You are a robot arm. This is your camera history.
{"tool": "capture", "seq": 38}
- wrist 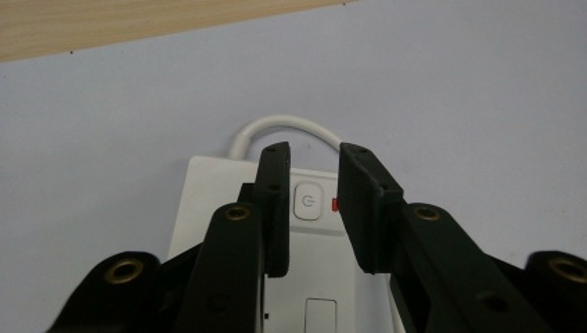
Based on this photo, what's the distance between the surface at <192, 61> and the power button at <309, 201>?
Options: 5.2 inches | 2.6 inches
5.2 inches
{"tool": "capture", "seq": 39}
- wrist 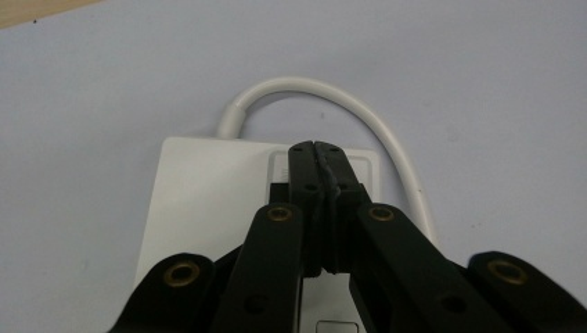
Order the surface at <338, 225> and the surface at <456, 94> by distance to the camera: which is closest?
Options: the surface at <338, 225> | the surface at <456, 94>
the surface at <338, 225>
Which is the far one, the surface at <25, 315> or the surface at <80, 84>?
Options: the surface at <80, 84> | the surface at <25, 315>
the surface at <80, 84>
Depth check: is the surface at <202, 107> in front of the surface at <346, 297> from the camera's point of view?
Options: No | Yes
No
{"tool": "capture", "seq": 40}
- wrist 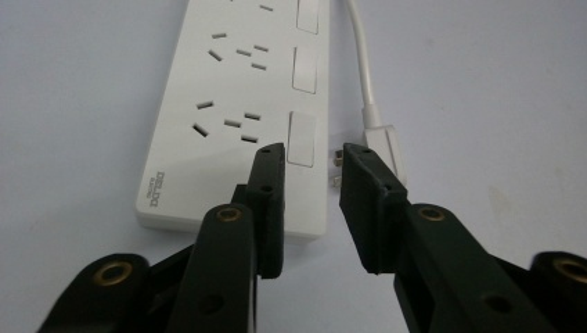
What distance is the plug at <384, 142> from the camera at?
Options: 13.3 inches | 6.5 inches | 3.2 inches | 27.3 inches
6.5 inches
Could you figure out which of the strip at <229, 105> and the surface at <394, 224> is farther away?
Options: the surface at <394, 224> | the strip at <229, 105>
the strip at <229, 105>
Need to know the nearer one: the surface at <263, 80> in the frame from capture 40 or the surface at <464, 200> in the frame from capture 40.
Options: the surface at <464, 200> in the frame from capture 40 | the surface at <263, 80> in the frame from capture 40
the surface at <263, 80> in the frame from capture 40
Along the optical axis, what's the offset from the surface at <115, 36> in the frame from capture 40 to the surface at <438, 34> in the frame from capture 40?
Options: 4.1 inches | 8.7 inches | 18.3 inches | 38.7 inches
4.1 inches
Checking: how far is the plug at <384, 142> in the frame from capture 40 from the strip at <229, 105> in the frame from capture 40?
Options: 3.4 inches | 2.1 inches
3.4 inches
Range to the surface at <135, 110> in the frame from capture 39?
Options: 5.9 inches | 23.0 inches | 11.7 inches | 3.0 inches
5.9 inches
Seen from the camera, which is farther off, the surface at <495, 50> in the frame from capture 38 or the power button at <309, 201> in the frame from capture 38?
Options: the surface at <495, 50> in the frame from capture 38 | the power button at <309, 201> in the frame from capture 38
the surface at <495, 50> in the frame from capture 38
